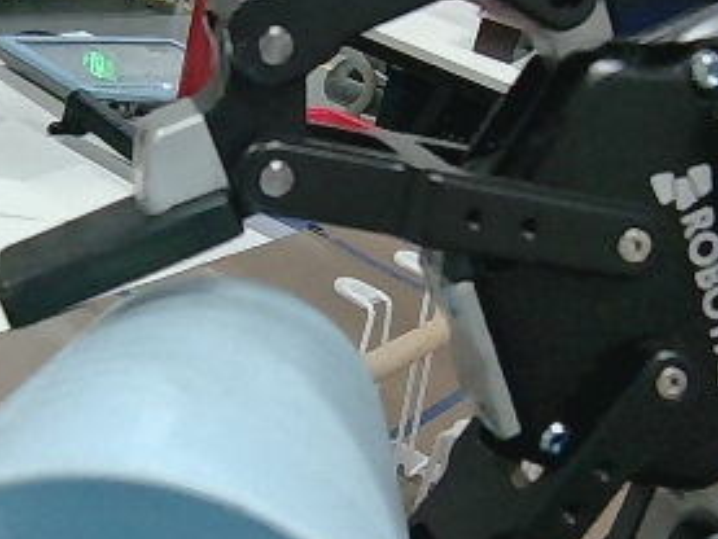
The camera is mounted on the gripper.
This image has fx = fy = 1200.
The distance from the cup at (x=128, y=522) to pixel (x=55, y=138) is 118.7 centimeters.
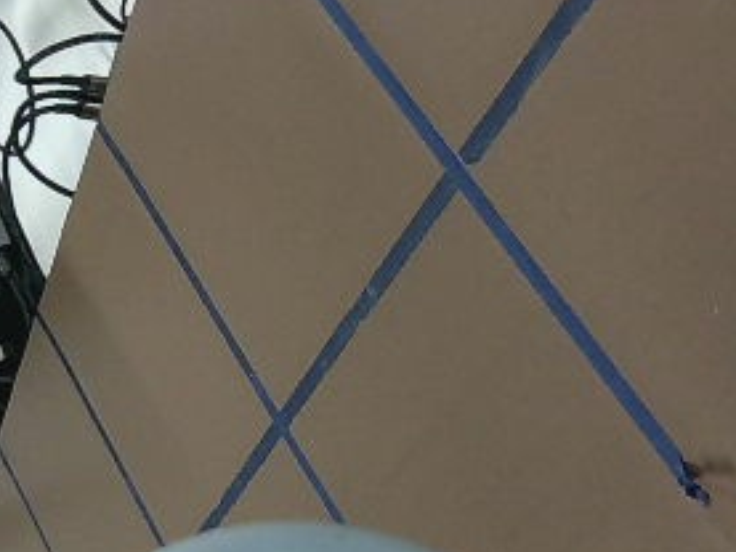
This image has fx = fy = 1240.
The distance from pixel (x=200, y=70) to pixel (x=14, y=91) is 45.1 centimeters.
